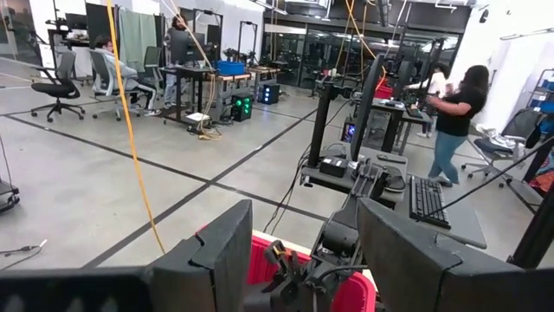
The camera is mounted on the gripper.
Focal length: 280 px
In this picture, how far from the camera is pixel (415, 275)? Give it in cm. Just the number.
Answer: 7
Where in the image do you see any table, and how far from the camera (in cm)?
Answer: (400, 110), 331 centimetres
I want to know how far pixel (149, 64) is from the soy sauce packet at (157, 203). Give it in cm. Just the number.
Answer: Not in view.
